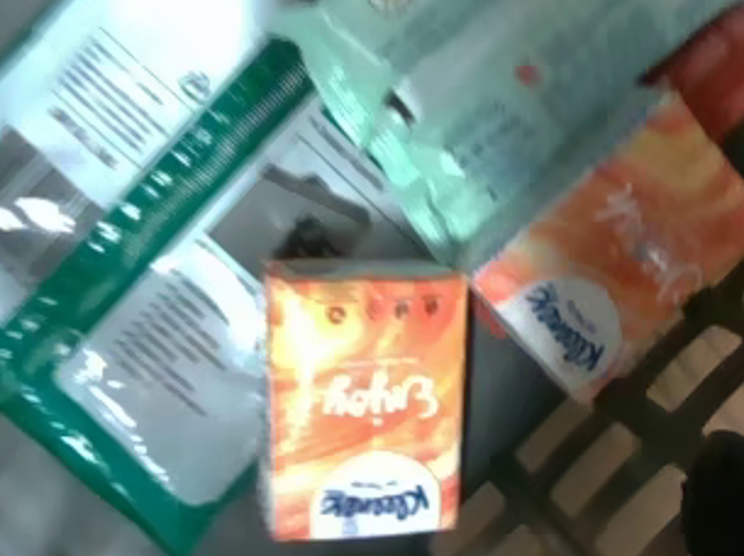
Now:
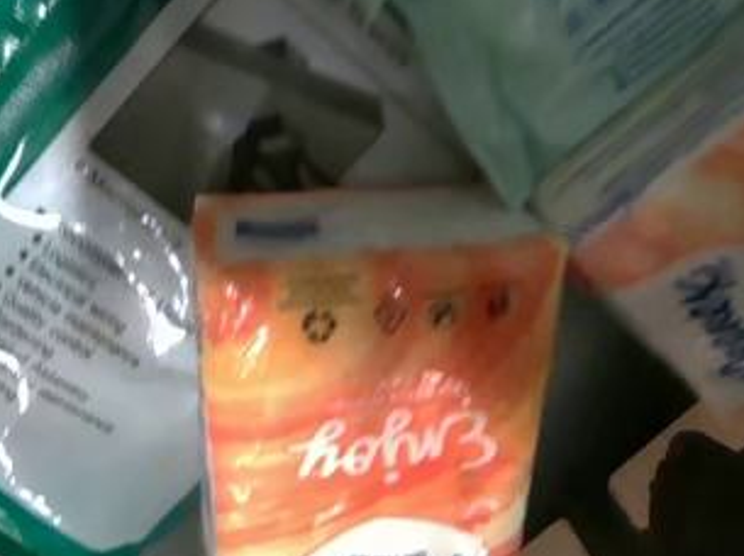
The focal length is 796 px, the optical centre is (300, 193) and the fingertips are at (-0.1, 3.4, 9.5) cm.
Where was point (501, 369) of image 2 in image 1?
[436, 348]
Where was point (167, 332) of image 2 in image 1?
[242, 351]
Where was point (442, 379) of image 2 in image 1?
[403, 352]
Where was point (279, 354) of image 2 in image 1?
[313, 331]
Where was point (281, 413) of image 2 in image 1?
[314, 369]
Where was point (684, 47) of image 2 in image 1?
[523, 179]
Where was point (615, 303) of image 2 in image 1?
[497, 311]
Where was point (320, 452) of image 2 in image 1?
[335, 397]
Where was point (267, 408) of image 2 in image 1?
[305, 366]
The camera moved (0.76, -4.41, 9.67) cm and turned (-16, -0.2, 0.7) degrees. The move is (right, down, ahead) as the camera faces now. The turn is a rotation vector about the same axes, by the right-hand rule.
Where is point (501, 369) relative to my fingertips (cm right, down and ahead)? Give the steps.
Match in image 1: (436, 348)
Lens distortion: small
With the camera's turn undone = (436, 348) rotated by (16, 0.2, -0.7) degrees = (437, 122)
Parallax in y = 122 - 369 = -247 px
Pixels from centre = 122 - 193 = -71 px
Depth = (focal length * move down - pixels from centre * move ahead) / parallax = (796 * (-4.41) - (-71) * 9.67) / (-247) = (-3510.36 - (-686.57)) / (-247) = -2823.79 / (-247) = 11.4 cm
Right of the camera = (x - centre x) * depth / focal length = (501 - 300) * 11.4 / 796 = 2.9 cm
Down from the camera = (y - centre y) * depth / focal length = (369 - 193) * 11.4 / 796 = 2.5 cm
Offset = (right, down, depth) - fingertips = (2.9, 2.5, 11.4) - (-0.1, 3.4, 9.5) = (3.0, -0.9, 1.9) cm
Between the fingers? no
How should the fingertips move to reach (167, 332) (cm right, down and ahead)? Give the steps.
Match in image 1: (242, 351)
Lens distortion: small
With the camera's turn undone = (242, 351) rotated by (16, 0.2, -0.7) degrees = (246, 127)
Parallax in y = 127 - 332 = -205 px
Pixels from centre = 127 - 193 = -66 px
Depth = (focal length * move down - pixels from centre * move ahead) / parallax = (796 * (-4.41) - (-66) * 9.67) / (-205) = (-3510.36 - (-638.22)) / (-205) = -2872.14 / (-205) = 14.0 cm
Right of the camera = (x - centre x) * depth / focal length = (167 - 300) * 14.0 / 796 = -2.3 cm
Down from the camera = (y - centre y) * depth / focal length = (332 - 193) * 14.0 / 796 = 2.4 cm
Offset = (right, down, depth) - fingertips = (-2.3, 2.4, 14.0) - (-0.1, 3.4, 9.5) = (-2.2, -1.0, 4.5) cm
Between the fingers? no
